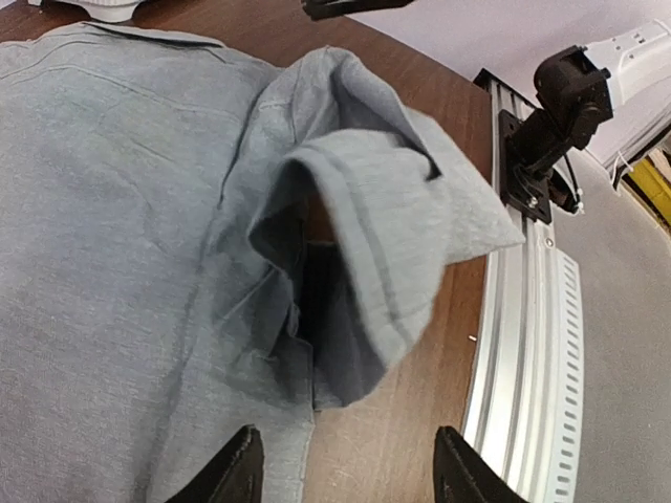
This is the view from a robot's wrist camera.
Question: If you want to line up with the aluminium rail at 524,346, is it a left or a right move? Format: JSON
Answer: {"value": "right"}

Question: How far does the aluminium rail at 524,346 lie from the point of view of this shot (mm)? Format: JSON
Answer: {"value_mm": 251}

